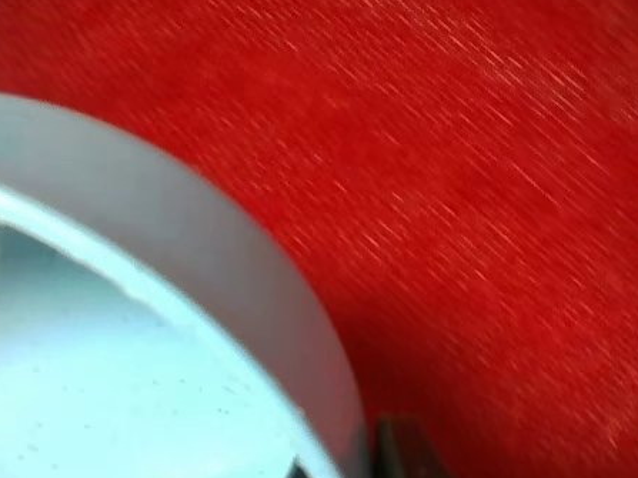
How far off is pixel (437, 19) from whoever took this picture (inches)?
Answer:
8.7in.
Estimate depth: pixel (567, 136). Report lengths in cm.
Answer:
22.0cm.
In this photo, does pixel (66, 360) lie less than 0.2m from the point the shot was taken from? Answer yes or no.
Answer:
Yes.
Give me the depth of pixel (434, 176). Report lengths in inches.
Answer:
8.9in.
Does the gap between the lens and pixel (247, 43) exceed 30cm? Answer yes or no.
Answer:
No.
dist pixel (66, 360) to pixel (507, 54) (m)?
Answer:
0.134m.
